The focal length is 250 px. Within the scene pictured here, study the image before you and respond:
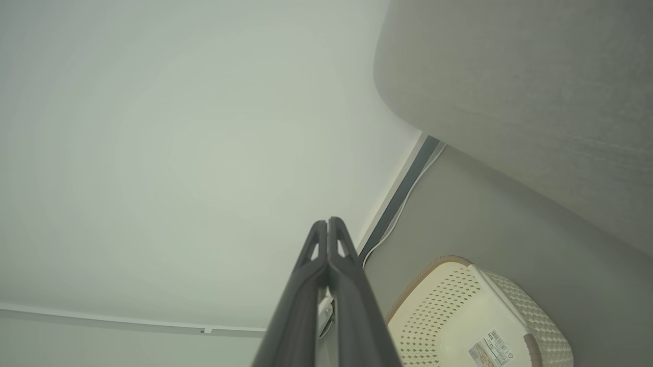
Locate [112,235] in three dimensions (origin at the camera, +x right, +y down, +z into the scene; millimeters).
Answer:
(-599, 90, 686)

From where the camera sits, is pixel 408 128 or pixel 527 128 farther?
pixel 408 128

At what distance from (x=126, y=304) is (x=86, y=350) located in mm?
164

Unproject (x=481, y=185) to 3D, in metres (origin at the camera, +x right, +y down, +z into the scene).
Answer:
(0.366, -0.043, 0.583)

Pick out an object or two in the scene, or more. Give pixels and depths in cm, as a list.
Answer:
- seat (535,92): 16.4 cm
- basket (434,306): 53.1 cm

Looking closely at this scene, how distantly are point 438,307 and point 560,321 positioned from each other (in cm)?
20.5

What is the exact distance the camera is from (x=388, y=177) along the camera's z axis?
0.79 meters

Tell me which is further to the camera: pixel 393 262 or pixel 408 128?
pixel 393 262

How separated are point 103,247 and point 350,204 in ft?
2.41

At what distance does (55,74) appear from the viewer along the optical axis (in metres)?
0.47

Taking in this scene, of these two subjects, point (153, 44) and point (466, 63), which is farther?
point (153, 44)

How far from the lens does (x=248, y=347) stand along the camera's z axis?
947 millimetres

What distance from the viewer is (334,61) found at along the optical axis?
0.58 m

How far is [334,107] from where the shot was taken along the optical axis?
0.64 m

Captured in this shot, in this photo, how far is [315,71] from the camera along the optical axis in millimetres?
587

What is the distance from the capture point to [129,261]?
0.74 meters

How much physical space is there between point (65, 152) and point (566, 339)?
3.438ft

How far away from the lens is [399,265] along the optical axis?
0.78 m
